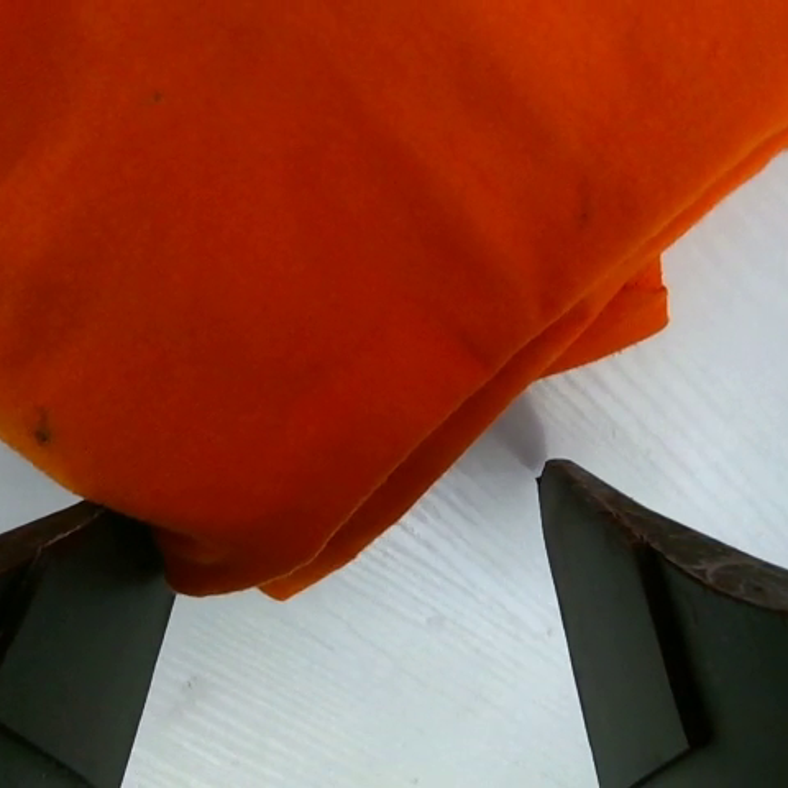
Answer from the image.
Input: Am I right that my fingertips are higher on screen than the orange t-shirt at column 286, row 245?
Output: No.
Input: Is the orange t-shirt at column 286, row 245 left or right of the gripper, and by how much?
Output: It's 0.5 inches left.
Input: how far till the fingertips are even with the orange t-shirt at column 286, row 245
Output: Looks like 0.5 inches.
